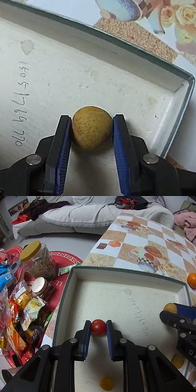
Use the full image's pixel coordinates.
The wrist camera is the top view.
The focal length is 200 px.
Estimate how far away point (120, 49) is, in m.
0.118
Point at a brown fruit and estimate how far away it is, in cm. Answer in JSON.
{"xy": [91, 129], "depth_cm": 10.3}
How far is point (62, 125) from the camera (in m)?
0.104
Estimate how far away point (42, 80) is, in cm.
14.2
